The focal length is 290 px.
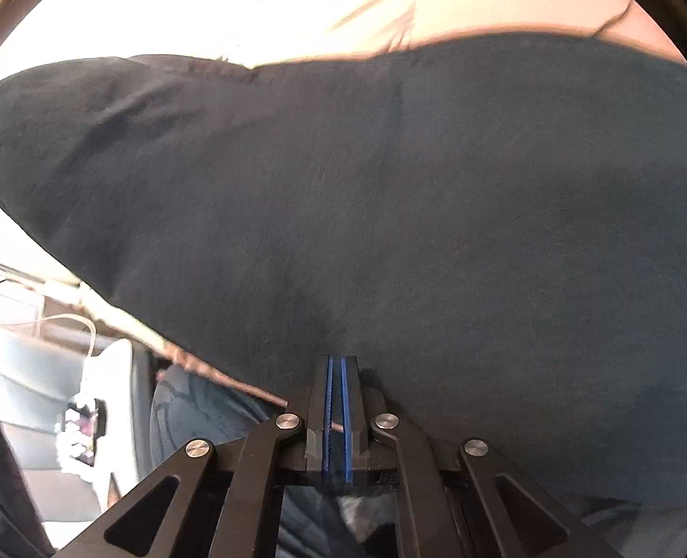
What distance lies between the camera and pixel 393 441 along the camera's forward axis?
0.225 feet

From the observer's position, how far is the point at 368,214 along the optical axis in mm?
141

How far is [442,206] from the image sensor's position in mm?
133

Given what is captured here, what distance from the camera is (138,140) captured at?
0.595 ft

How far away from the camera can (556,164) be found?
11.6 cm

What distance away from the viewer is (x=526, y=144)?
0.12m

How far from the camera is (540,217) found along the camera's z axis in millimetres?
114

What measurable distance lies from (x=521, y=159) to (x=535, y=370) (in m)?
0.10

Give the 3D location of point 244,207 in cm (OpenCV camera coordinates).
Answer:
(-5.6, -4.0, 15.7)

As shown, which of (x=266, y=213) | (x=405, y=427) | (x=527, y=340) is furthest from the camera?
(x=266, y=213)

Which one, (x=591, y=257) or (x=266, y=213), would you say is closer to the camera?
(x=591, y=257)

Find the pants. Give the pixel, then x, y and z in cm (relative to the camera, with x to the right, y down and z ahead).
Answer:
(387, 217), at (2.1, -3.0, 13.9)

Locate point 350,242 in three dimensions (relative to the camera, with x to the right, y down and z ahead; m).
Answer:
(0.003, -0.017, 0.139)

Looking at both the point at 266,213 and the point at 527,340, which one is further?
the point at 266,213

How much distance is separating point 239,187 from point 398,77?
0.13m

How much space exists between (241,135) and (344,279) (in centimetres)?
12.7

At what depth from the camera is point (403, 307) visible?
0.13 meters

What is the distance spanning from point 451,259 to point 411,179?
46 mm
